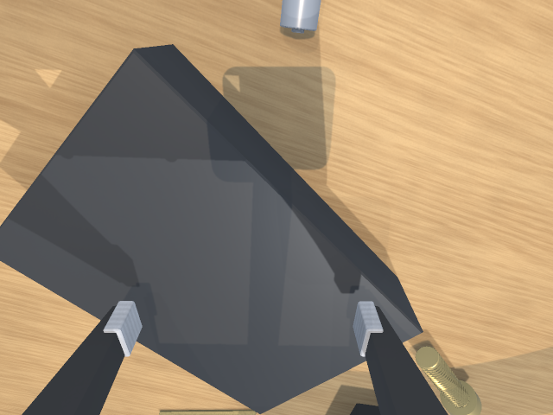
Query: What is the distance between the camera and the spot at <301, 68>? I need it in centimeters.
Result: 13.4 cm
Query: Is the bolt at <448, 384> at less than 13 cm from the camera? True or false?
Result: False
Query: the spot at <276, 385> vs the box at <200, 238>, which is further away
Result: The spot at <276, 385>
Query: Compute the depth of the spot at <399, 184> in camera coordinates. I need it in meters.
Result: 0.160 m
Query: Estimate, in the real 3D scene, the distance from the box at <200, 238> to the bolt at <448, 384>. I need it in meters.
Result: 0.200 m
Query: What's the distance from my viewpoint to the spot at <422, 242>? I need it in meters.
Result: 0.177 m
